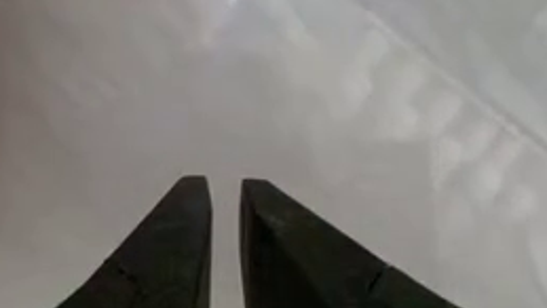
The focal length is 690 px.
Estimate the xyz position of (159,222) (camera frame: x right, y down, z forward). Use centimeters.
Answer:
(-1.4, 0.8, 8.5)

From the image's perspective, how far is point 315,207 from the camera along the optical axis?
18.4cm

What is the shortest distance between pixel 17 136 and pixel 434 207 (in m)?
0.110

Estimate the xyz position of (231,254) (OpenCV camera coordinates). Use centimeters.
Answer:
(-1.2, 2.6, 18.2)

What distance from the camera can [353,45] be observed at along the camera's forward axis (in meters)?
0.182

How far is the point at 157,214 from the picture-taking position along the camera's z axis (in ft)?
0.289

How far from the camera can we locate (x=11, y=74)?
17.3cm

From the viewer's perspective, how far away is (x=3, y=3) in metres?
0.171

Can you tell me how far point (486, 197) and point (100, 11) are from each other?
4.37 inches

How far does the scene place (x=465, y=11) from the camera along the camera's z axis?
18.4cm

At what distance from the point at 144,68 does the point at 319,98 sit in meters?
0.046

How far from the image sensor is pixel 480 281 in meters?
0.190

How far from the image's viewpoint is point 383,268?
0.253 feet

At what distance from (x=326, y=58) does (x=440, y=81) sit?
0.030m

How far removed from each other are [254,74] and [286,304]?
10.8cm

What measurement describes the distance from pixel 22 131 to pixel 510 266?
0.430 feet

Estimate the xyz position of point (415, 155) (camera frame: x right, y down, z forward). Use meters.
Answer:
(0.035, 0.000, 0.186)

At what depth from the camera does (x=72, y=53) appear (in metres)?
0.174
